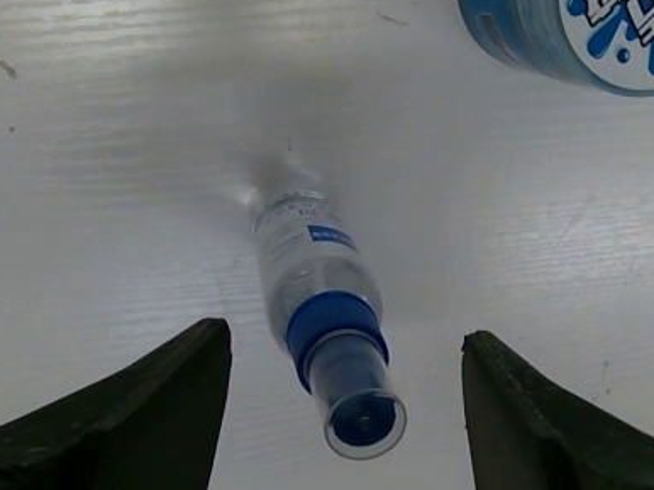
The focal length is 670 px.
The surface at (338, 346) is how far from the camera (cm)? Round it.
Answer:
about 15 centimeters
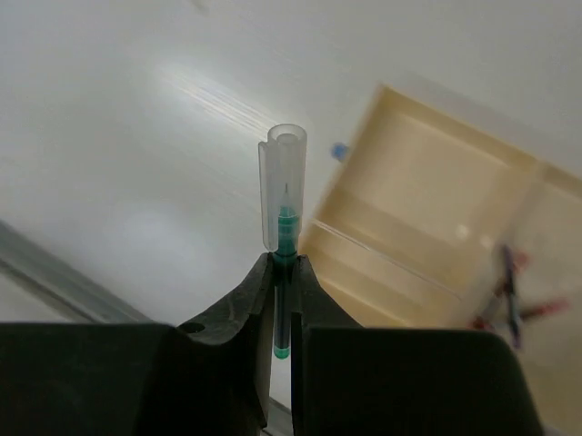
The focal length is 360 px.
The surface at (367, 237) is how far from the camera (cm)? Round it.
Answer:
about 42 centimeters
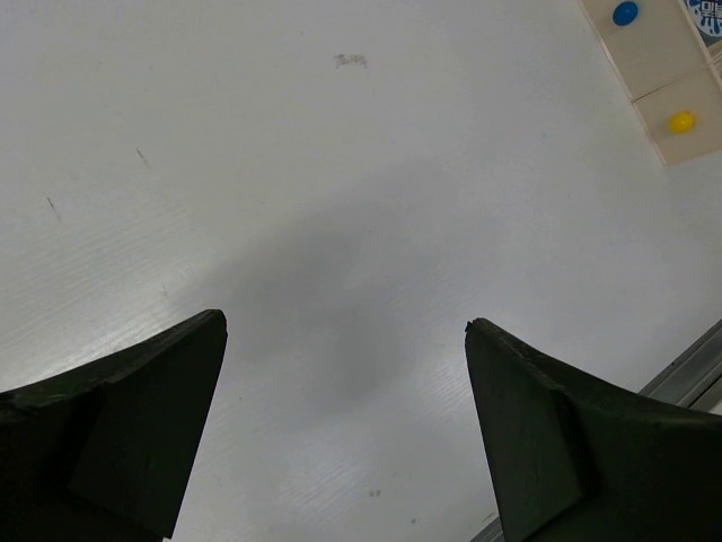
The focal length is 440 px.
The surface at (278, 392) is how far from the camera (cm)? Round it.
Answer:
about 32 centimeters
